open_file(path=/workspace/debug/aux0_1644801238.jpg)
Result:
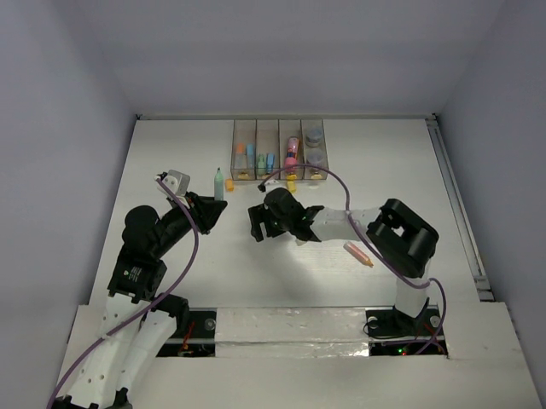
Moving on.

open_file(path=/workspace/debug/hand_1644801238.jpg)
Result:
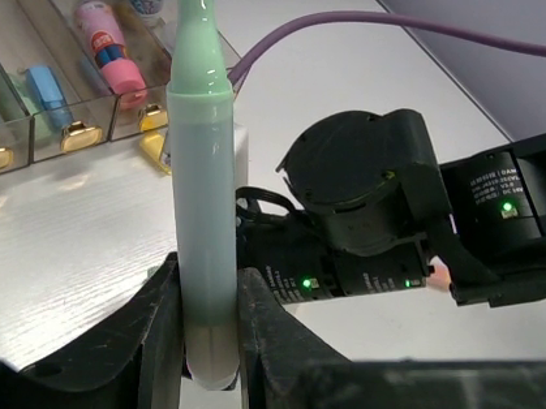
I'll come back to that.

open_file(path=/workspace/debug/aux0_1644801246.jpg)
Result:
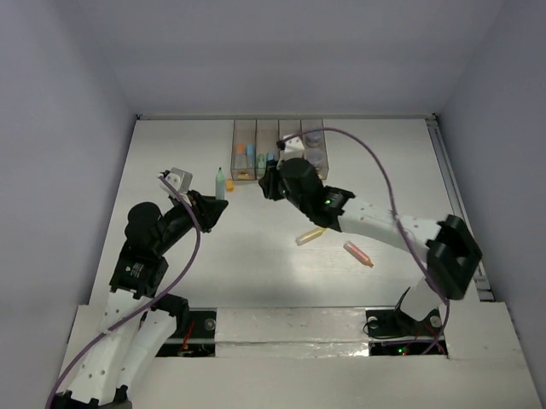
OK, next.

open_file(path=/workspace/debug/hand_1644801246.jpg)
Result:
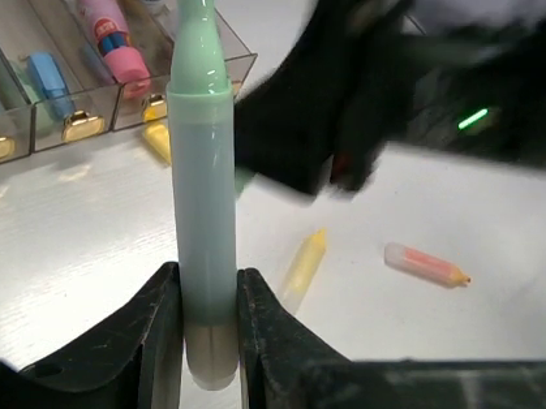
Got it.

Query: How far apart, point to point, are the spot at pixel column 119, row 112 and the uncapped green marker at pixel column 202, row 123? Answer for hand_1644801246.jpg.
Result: About 15.3 inches
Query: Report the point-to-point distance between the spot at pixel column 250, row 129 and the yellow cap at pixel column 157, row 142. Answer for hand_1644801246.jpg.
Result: About 9.8 inches
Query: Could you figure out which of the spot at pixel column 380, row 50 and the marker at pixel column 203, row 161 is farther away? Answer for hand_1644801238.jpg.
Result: The spot at pixel column 380, row 50
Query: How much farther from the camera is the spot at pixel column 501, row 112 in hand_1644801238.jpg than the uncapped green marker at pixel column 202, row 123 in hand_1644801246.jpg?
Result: 29.0 inches
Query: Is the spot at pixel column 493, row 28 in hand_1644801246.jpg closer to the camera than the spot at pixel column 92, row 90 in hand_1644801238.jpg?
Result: Yes
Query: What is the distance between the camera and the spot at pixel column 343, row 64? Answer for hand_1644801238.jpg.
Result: About 28.5 inches
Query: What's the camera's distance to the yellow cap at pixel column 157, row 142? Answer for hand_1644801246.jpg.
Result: About 19.0 inches
